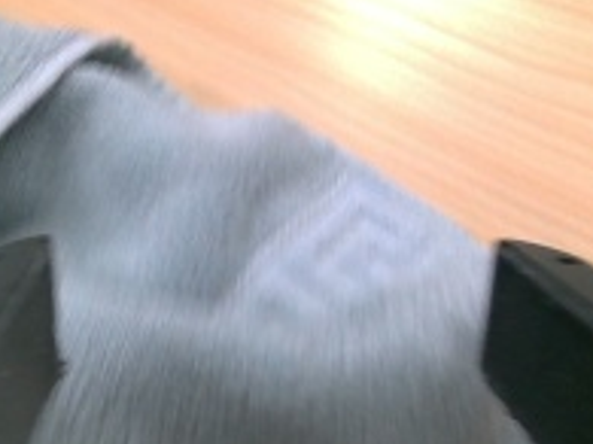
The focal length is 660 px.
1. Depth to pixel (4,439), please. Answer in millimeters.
71 mm.
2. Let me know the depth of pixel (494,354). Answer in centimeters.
10.3 cm.
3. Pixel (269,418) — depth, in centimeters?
14.6 cm.
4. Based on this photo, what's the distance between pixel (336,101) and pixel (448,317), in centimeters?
10.5 cm.
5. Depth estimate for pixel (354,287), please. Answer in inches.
7.2 in.
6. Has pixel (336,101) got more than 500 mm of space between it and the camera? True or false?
False.
